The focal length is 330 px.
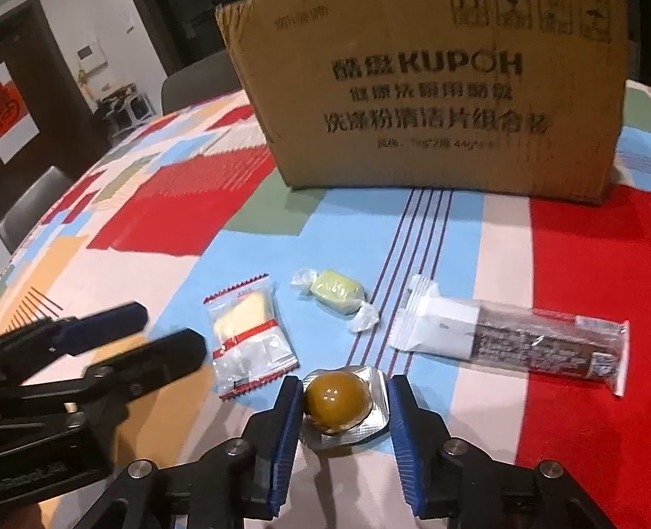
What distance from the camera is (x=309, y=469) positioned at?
11.3cm

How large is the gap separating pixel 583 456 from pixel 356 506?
90 mm

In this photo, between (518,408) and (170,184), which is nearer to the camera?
(518,408)

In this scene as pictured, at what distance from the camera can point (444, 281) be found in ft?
0.516

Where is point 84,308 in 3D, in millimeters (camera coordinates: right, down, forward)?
(-230, 35, 251)

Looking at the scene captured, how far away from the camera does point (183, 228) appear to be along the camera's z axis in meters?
0.275

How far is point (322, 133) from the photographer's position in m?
0.205

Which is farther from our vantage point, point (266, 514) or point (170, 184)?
point (170, 184)

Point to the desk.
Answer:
[634, 275]

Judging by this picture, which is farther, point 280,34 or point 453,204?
point 453,204

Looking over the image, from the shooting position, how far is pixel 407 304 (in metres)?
0.140

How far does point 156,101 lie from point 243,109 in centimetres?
177.8

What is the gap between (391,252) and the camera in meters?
0.181

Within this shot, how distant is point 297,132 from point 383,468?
0.654ft

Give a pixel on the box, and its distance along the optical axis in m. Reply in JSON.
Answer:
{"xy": [426, 88], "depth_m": 0.155}

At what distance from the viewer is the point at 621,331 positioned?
9.5 cm

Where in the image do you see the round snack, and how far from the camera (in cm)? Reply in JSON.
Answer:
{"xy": [340, 398], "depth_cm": 11.4}

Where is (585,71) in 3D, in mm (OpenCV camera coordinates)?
(126, -101, 104)

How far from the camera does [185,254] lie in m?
0.244

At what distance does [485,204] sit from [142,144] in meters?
0.782
